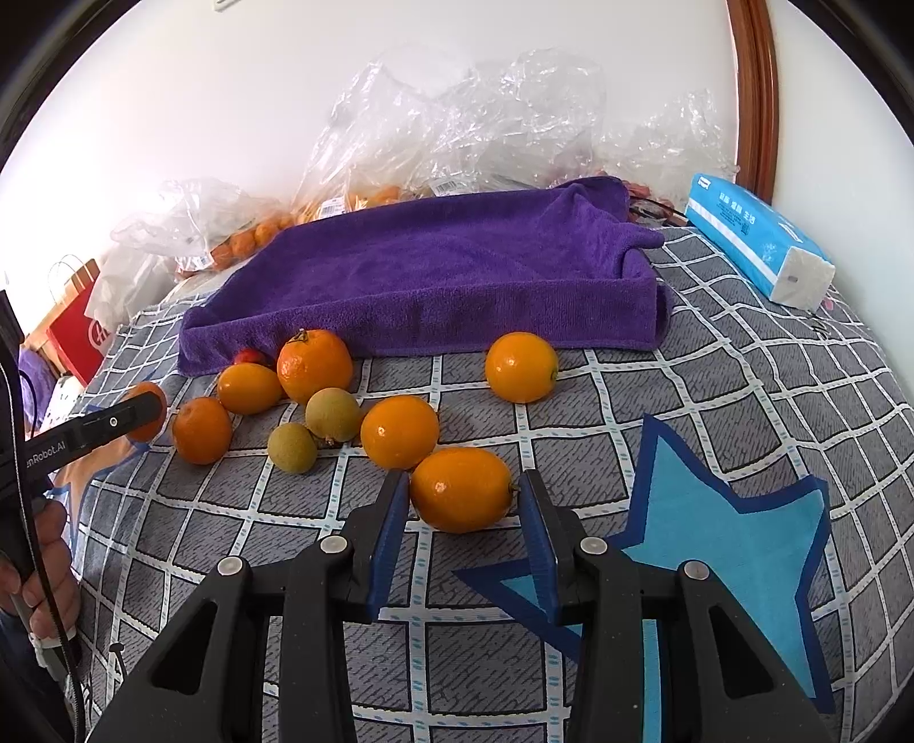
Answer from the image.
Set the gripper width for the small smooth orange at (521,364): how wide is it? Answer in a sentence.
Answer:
To fit around the small smooth orange at (521,364), the fingers should spread 0.034 meters.
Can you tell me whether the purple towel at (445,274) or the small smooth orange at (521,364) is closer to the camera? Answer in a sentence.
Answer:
For the purple towel at (445,274) versus the small smooth orange at (521,364), closer to the camera is the small smooth orange.
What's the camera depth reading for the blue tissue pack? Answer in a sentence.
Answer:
The depth at the blue tissue pack is 0.217 meters.
